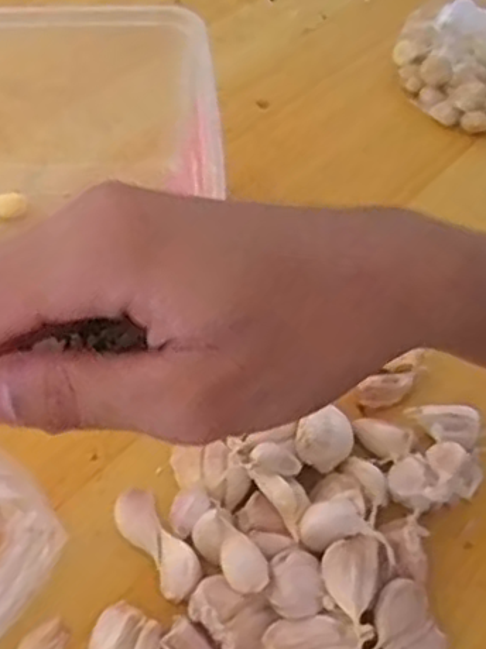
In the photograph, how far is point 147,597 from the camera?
357 millimetres

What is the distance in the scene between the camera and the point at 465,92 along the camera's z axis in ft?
1.646

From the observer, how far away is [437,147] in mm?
516

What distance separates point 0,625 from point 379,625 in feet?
0.482

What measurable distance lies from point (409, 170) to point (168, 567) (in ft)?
0.962

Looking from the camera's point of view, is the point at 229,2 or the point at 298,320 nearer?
the point at 298,320

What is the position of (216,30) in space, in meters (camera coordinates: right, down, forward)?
(-0.019, -0.218, 0.577)

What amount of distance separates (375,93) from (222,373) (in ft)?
1.213

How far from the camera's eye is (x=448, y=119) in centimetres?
52.0

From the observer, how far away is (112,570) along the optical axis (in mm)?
363

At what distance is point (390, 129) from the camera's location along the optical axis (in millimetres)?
515

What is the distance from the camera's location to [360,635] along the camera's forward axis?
329 mm

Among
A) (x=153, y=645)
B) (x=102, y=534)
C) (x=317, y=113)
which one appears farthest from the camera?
(x=317, y=113)

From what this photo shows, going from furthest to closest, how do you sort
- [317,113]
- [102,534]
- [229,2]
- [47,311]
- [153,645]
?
1. [229,2]
2. [317,113]
3. [102,534]
4. [153,645]
5. [47,311]

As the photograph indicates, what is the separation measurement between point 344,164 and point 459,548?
24.9 centimetres

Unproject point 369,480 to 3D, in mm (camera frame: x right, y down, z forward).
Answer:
(56, 68, 375)

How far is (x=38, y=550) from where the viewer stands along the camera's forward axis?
13.62 inches

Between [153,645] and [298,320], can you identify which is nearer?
[298,320]

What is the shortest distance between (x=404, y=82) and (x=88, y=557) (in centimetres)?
35.6

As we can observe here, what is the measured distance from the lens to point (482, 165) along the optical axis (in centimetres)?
52.2

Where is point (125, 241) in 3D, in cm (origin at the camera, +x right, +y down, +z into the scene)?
(-3.0, -2.1, 20.5)

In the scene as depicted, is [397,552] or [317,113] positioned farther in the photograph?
[317,113]

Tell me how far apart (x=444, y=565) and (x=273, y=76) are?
0.336 metres
